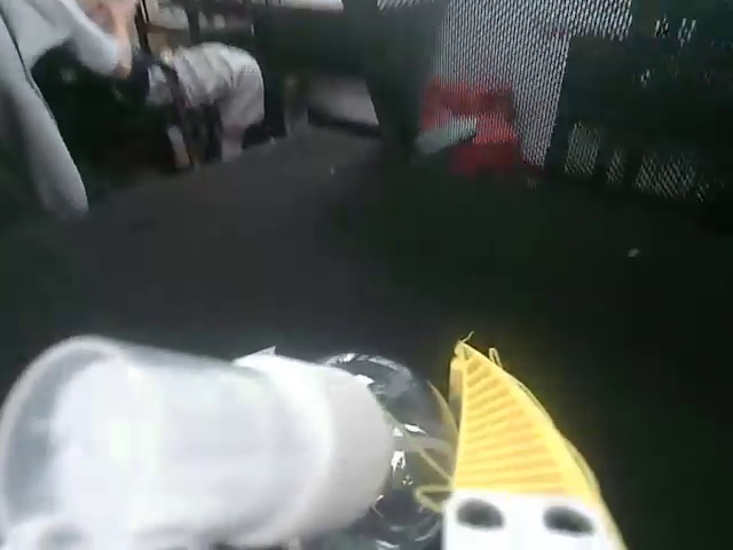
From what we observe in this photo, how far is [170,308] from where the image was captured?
295mm

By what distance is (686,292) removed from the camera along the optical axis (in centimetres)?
30.6

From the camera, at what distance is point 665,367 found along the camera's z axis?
0.26 meters

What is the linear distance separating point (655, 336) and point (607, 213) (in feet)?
0.45

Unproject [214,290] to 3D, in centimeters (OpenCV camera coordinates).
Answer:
(-8.2, 1.3, 31.0)

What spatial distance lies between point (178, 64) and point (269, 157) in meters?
1.30

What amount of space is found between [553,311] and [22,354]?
28.2 cm

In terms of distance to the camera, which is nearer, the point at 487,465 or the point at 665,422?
the point at 487,465

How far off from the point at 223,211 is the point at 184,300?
11.0 centimetres

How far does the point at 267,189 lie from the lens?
42.3 cm

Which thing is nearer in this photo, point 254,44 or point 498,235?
point 498,235

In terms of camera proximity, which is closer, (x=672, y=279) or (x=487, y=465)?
(x=487, y=465)

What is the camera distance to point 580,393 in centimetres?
24.2

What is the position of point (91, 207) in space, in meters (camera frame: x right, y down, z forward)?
(-0.197, -0.046, 0.395)

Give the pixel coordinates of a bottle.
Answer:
(395, 430)

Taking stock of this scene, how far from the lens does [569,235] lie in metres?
0.36

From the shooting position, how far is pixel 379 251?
34.4cm

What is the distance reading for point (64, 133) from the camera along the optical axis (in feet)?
4.82
